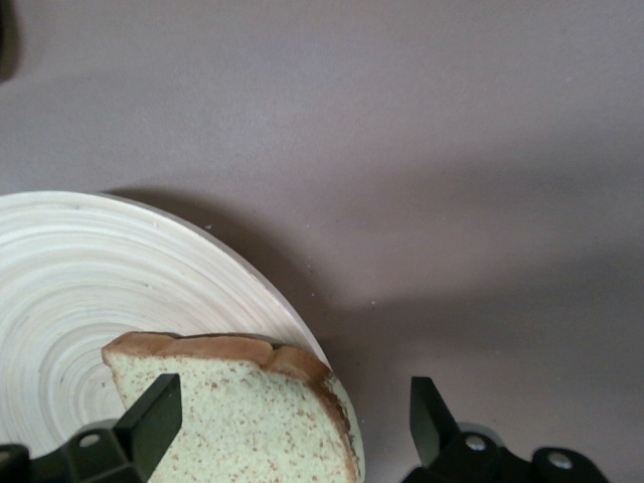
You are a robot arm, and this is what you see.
So how far away from us is the surface at 33,124 in this picture?
Options: 376 mm | 228 mm | 138 mm | 620 mm
228 mm
So how far away from us is the bread at pixel 243,423 in this picture?
Options: 701 mm | 196 mm | 459 mm | 300 mm
196 mm
So how far away from us is the surface at 279,465 in this picture?
Options: 195 mm | 921 mm | 424 mm
195 mm
